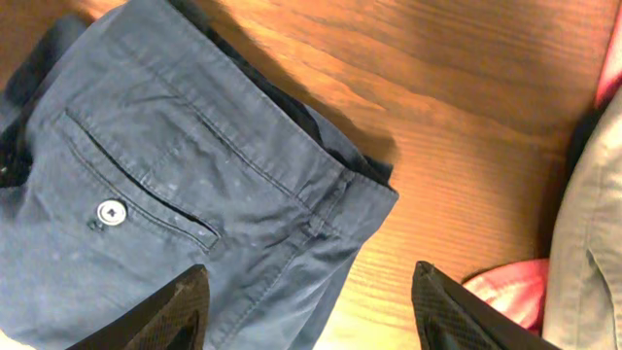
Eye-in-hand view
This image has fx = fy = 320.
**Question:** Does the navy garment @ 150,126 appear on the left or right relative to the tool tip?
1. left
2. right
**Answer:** 1. left

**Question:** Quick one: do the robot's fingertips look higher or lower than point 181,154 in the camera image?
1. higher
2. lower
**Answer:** 2. lower

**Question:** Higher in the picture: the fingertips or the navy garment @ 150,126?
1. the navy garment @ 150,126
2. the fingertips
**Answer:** 1. the navy garment @ 150,126

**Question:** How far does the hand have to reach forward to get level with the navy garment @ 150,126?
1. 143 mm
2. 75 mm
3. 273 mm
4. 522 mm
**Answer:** 1. 143 mm

